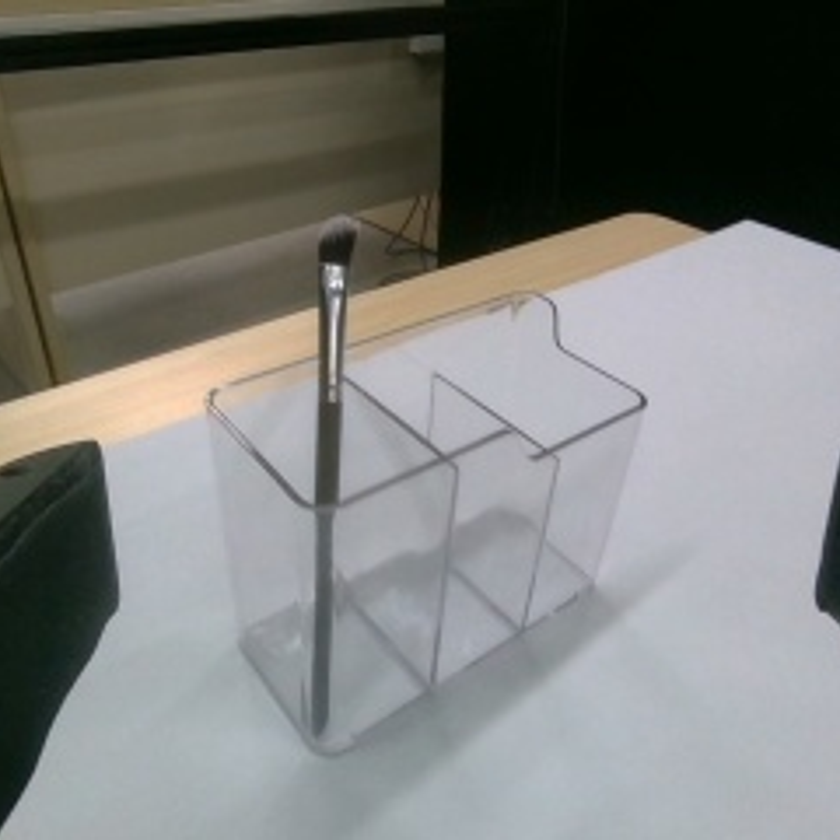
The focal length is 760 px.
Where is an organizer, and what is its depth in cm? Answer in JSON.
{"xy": [477, 554], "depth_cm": 22.3}
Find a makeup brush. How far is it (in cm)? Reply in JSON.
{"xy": [341, 232], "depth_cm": 22.1}
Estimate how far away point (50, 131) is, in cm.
128.7
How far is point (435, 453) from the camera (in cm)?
20.2
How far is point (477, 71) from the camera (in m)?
1.316
